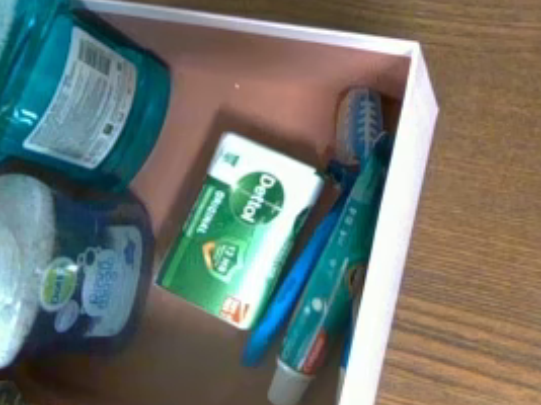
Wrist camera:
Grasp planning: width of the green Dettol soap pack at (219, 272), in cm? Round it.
Something like 5 centimeters.

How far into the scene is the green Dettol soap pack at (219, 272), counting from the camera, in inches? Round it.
Somewhere near 13 inches.

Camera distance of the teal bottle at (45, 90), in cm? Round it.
Close to 28 centimeters.

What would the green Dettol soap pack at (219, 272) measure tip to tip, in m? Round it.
0.08 meters or so.

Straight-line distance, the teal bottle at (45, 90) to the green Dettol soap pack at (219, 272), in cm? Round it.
Somewhere around 12 centimeters.

